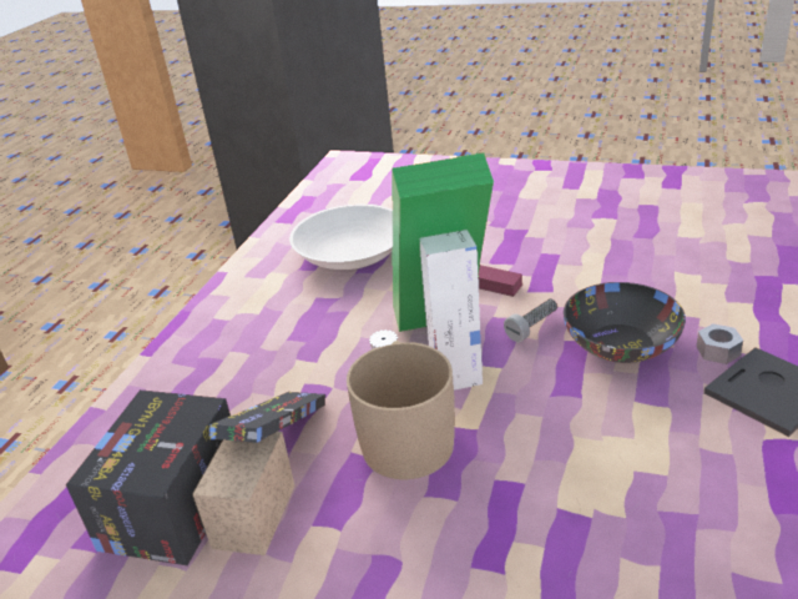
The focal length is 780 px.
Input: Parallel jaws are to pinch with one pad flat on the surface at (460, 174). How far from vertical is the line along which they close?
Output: 27 degrees
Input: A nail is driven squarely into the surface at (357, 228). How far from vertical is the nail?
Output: 34 degrees
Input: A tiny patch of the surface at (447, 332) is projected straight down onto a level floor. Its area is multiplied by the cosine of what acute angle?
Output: 90 degrees
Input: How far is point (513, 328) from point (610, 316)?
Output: 4 inches
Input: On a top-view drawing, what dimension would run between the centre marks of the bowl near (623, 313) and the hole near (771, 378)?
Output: 6 inches
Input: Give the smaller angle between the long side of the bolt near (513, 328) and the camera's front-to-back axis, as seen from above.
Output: 52 degrees
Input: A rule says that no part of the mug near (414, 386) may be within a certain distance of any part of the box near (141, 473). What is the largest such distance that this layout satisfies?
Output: 4 inches
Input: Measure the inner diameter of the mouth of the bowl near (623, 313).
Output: 5 inches
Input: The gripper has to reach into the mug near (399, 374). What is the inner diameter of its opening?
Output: 4 inches
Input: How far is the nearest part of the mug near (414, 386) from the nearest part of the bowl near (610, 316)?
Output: 6 inches
